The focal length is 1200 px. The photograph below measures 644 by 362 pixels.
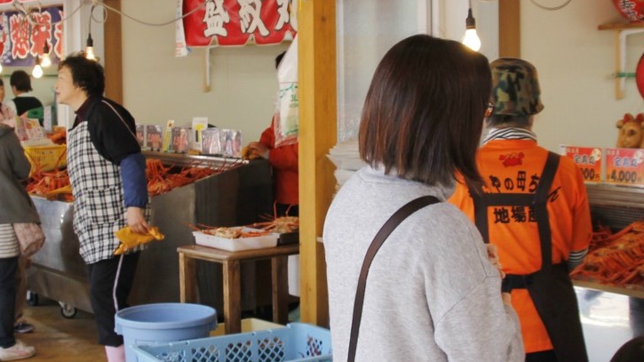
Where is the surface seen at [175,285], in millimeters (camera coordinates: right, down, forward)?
(-1010, 717, 8239)

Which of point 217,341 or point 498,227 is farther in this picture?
point 217,341

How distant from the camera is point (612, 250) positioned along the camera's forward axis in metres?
5.46

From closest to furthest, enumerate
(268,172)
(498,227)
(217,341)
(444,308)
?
1. (444,308)
2. (498,227)
3. (217,341)
4. (268,172)

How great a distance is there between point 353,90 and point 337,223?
476cm

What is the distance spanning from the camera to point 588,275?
17.5 ft

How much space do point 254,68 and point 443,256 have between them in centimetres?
1071

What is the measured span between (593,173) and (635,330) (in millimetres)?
1418

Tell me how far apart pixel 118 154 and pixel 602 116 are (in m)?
4.88

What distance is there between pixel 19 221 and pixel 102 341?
4.05ft

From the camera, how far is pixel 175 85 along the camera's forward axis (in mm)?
12802

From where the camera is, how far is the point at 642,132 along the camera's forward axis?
8501 mm

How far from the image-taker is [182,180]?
903 cm

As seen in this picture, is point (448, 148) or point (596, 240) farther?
point (596, 240)

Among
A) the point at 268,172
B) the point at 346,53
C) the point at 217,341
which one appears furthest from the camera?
the point at 268,172

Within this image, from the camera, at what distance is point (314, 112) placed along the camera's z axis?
688cm

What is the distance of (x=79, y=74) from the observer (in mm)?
6459

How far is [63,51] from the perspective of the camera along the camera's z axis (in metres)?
10.4

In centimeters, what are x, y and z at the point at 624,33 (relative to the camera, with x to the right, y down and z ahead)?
(250, -121, 996)

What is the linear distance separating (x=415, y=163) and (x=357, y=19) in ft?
15.9

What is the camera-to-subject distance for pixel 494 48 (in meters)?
7.05

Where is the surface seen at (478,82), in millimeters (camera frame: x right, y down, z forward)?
(338, -213, 2607)

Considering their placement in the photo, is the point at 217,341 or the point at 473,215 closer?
the point at 473,215
